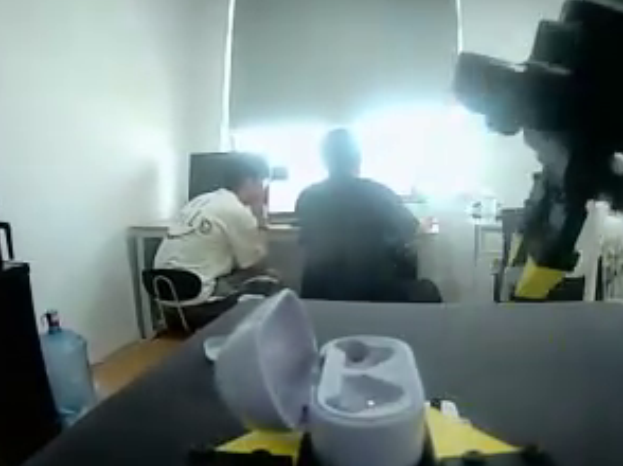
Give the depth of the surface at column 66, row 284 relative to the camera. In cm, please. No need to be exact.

It's roughly 203 cm from the lens.

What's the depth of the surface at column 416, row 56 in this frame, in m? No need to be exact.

Looks like 2.63 m.

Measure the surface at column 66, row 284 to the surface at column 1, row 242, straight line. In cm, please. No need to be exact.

Roughly 73 cm in a straight line.

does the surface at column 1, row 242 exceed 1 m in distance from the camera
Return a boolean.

True

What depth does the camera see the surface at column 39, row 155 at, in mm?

Its depth is about 1846 mm.

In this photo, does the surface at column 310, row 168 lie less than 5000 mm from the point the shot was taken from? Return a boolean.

True

